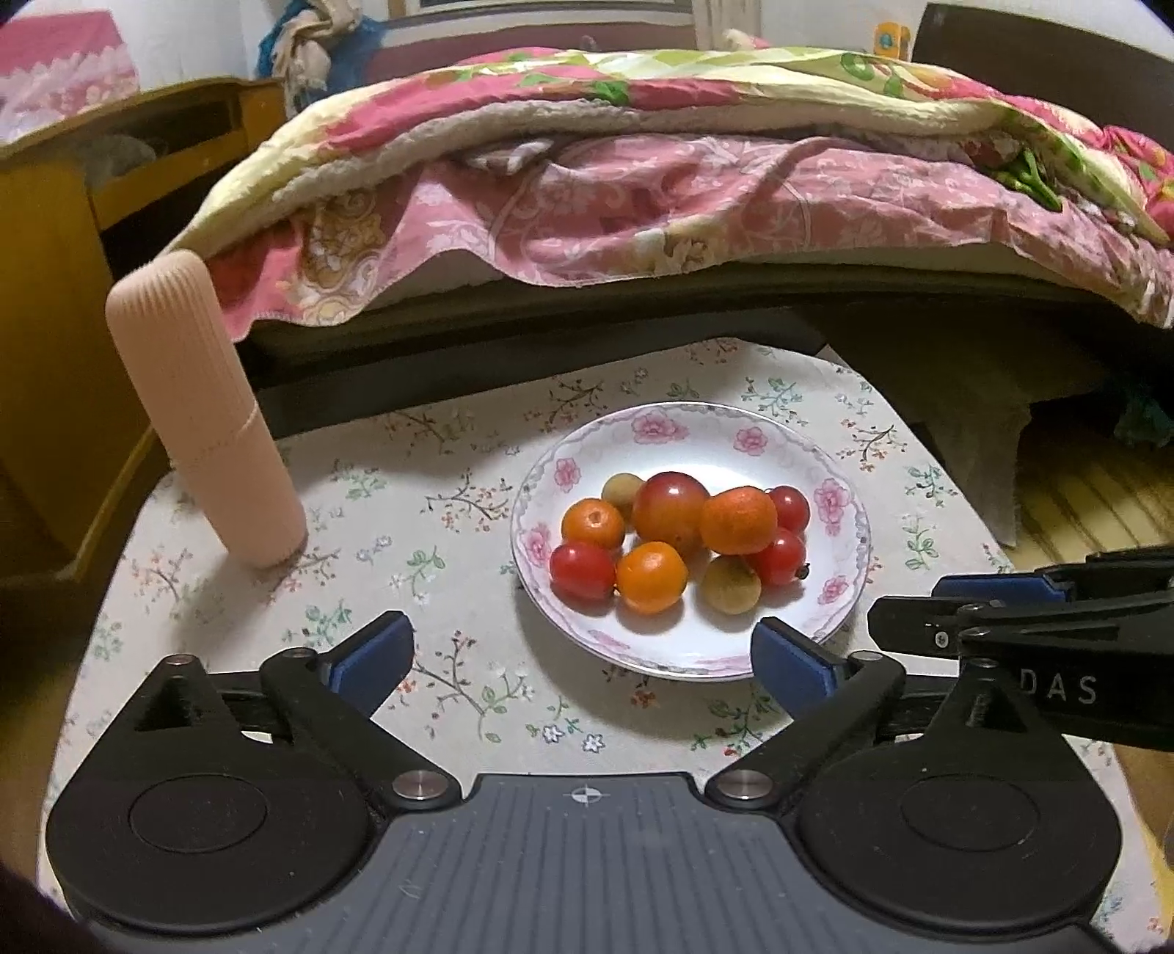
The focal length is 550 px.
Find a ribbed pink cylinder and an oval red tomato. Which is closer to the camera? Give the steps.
Ribbed pink cylinder: at (165, 323), depth ~ 18.6 cm
Oval red tomato: at (580, 568), depth ~ 25.3 cm
Compare the depths: 18.6 < 25.3
Closer to the camera: ribbed pink cylinder
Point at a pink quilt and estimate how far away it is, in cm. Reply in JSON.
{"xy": [556, 210], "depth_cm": 32.8}
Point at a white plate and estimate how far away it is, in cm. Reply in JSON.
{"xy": [723, 445], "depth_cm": 33.0}
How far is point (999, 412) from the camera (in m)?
0.695
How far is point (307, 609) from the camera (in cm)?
27.9
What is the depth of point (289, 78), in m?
1.571
